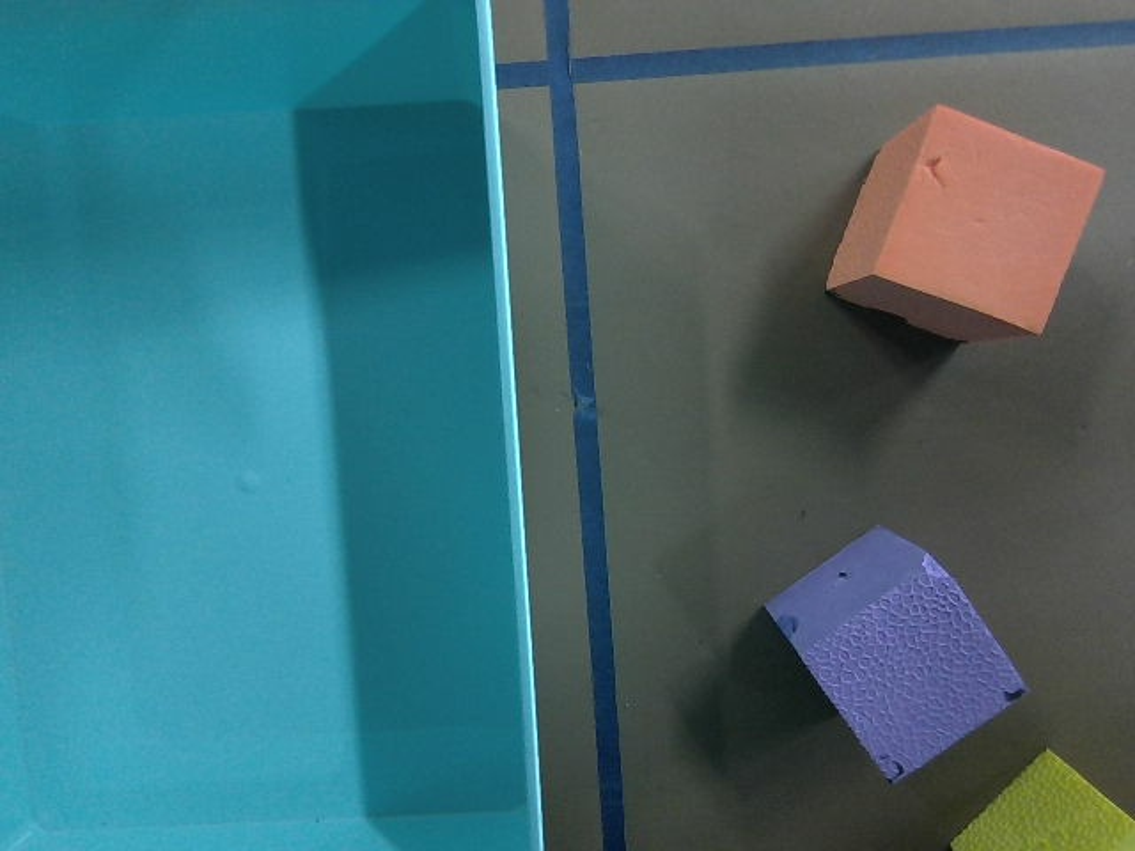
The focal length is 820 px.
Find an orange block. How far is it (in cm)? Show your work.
Pixel: (967, 222)
Edge pixels: (862, 189), (1066, 270)
Size in the image = sqrt((1066 - 862)^2 + (270 - 189)^2) = 219 px
Physical size: about 8.0 cm
Depth = focal length * physical size / size in the image = 820 * 8.0 / 219 = 30.0 cm
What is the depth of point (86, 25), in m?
0.255
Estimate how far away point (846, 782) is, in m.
0.358
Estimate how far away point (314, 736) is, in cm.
35.8
